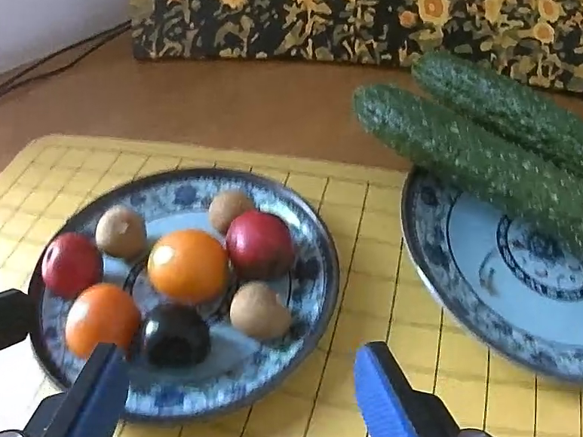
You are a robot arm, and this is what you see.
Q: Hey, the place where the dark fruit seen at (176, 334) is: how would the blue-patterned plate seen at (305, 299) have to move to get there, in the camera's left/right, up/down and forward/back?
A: 0.053 meters to the left, then 0.010 meters down, then 0.026 meters back
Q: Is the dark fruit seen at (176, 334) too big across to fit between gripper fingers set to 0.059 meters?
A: No
